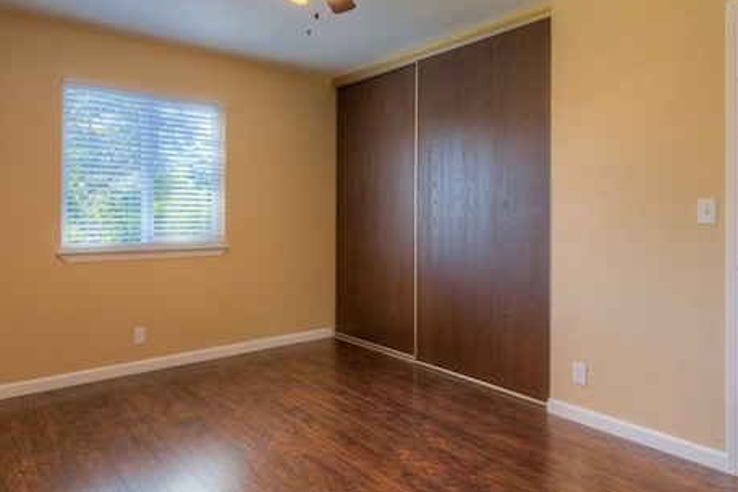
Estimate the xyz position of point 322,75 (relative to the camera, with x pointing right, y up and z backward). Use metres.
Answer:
(-0.46, 1.64, -4.51)

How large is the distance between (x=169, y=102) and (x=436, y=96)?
2.07 metres

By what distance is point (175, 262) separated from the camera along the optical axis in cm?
363

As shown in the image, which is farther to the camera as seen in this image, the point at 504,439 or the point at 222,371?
the point at 222,371

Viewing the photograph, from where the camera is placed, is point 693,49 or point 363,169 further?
point 363,169

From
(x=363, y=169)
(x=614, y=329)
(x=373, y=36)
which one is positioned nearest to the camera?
(x=614, y=329)

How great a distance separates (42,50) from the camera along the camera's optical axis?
2886 millimetres

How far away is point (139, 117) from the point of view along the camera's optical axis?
3.37 meters

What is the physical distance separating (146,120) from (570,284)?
10.2 feet

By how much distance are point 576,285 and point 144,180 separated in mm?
3006

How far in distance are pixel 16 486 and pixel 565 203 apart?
3178mm

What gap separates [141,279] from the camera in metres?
3.45

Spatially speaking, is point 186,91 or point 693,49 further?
point 186,91

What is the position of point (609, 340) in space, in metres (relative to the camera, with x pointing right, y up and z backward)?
(1.31, -0.52, -2.88)

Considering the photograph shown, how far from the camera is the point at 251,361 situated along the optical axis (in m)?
3.85

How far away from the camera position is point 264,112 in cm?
414

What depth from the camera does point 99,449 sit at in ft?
7.65

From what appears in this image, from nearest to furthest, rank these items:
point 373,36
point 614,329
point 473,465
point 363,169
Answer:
point 473,465 → point 614,329 → point 373,36 → point 363,169

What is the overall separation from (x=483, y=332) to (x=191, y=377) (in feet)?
6.93

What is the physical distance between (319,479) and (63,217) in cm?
240

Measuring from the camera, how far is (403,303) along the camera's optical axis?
4113 mm

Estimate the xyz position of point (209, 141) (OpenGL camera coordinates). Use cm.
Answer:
(-133, 87, -380)

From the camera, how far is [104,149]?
10.5ft
